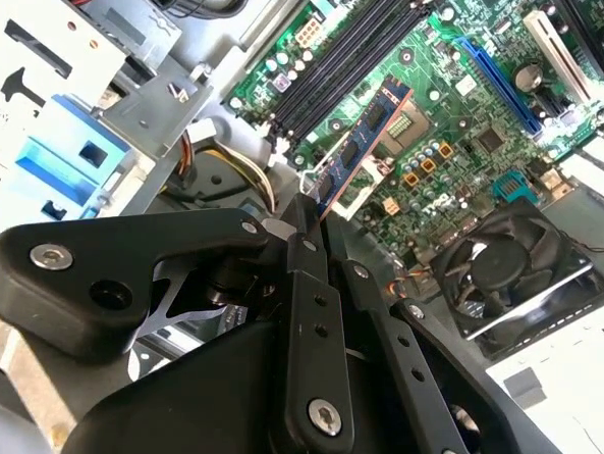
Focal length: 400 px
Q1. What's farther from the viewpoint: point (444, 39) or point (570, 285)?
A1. Point (444, 39)

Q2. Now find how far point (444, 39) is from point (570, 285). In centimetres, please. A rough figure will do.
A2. 20 centimeters

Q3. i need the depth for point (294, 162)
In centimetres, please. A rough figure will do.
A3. 36 centimeters

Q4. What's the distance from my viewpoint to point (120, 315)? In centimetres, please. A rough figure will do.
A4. 7 centimeters

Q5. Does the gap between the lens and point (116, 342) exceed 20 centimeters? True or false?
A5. False

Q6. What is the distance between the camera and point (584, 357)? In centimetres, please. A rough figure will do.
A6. 51 centimeters

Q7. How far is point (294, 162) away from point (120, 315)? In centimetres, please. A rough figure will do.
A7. 30 centimeters

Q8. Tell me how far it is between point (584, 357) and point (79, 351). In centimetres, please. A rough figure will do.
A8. 61 centimeters

